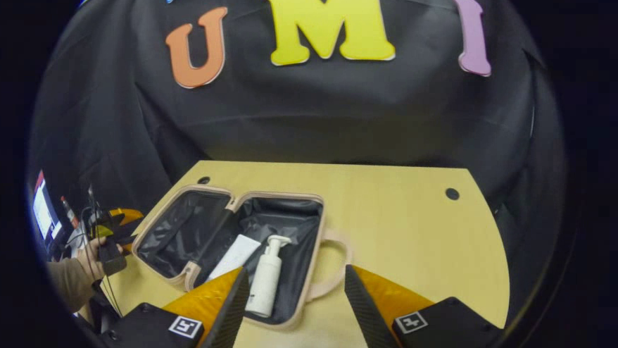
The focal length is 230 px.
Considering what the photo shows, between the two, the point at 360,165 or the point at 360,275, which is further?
the point at 360,165

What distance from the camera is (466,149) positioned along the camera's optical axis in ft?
2.19

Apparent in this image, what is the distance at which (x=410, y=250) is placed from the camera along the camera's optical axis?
0.44m

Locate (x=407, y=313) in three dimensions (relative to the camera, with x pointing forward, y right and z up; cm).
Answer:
(8.0, 4.7, -7.0)

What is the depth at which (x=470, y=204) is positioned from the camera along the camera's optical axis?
526 mm

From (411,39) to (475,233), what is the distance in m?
0.60

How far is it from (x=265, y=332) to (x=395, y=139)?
27.44 inches

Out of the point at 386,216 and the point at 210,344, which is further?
the point at 386,216

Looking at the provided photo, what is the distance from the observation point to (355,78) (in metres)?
0.62

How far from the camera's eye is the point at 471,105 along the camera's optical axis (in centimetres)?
57.3

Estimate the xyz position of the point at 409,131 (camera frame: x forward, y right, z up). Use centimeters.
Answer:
(68.3, 32.3, 15.8)

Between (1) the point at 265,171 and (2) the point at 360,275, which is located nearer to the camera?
(2) the point at 360,275

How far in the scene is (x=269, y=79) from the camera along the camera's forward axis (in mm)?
666

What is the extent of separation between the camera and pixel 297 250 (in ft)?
1.50

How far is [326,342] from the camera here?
288 mm

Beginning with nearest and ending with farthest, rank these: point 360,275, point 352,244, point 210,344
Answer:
point 210,344 → point 360,275 → point 352,244

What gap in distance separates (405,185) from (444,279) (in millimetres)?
339

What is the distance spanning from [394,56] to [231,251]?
710 mm

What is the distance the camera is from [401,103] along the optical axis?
0.63m

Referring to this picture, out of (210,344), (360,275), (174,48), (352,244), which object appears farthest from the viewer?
(174,48)

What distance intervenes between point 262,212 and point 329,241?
0.603 ft

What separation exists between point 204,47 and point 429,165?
90.6 cm

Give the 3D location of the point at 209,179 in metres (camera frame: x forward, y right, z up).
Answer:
(0.737, -0.338, -0.019)
